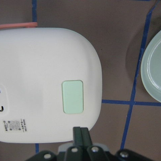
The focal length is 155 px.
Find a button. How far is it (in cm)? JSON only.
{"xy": [73, 96], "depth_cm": 19.0}
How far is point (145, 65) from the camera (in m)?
0.340
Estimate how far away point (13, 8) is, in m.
0.330
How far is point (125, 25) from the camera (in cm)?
33.3
